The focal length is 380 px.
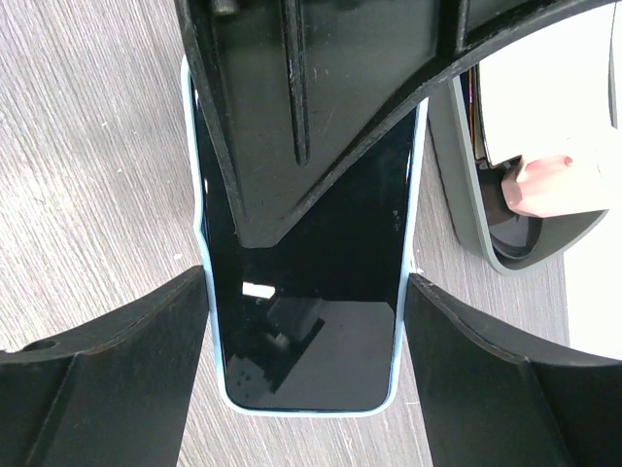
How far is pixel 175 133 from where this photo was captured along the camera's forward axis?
298 millimetres

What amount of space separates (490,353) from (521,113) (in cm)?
39.4

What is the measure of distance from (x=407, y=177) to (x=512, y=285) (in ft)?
1.550

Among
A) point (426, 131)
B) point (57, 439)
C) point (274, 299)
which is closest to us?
point (57, 439)

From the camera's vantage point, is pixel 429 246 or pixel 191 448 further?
pixel 429 246

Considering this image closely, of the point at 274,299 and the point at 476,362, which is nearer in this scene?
the point at 476,362

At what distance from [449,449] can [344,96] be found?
94 mm

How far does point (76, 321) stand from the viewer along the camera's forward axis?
0.287 m

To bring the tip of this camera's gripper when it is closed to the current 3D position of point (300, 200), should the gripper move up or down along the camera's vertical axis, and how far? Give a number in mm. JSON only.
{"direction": "up", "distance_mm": 28}

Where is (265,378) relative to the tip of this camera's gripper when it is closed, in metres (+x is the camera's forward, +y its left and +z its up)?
(0.005, 0.016, -0.041)

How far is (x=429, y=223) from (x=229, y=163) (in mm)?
360

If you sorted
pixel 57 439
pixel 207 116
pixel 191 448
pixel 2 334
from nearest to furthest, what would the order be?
pixel 57 439 < pixel 207 116 < pixel 2 334 < pixel 191 448

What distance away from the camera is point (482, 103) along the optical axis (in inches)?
14.48

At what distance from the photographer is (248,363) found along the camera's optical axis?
151mm

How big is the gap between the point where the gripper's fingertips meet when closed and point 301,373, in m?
0.039

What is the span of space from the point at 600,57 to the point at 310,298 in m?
0.494

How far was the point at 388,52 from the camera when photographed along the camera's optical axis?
91 mm

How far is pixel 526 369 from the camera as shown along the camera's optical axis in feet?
0.204

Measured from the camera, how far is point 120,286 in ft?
0.974

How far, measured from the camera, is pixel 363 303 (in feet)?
0.463

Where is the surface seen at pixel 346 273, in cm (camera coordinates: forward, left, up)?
(13.6, -1.2, -1.5)

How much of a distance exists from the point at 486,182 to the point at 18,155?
0.448 metres

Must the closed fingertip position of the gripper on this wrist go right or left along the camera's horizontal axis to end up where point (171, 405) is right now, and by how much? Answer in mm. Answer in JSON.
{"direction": "left", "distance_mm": 37}

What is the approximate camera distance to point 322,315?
0.143 meters

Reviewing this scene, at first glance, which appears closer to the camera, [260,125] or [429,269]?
[260,125]

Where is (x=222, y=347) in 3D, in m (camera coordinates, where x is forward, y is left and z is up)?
(0.148, 0.035, -0.045)

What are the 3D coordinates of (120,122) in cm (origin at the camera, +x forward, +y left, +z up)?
(28.0, 14.2, 8.2)
